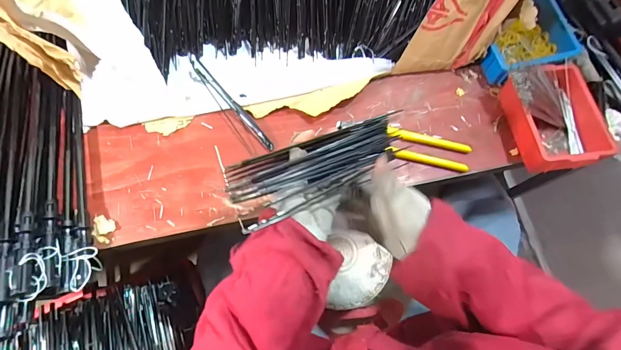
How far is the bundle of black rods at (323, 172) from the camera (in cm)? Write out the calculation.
Endpoints: (228, 198), (396, 137)
Real size ≈ 19.3 cm
Size in the image = √((396 − 228)² + (198 − 137)²) = 179 px
Focal length ≈ 350 px
Distance = focal length × real size ÷ size in the image = 350 × 19.3 ÷ 179 = 37.7 cm
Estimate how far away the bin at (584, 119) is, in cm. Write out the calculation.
Endpoints: (541, 66), (581, 167)
Real size ≈ 15.1 cm
Size in the image = √((581 − 541)² + (167 − 66)²) = 109 px
Distance = focal length × real size ÷ size in the image = 350 × 15.1 ÷ 109 = 48.5 cm
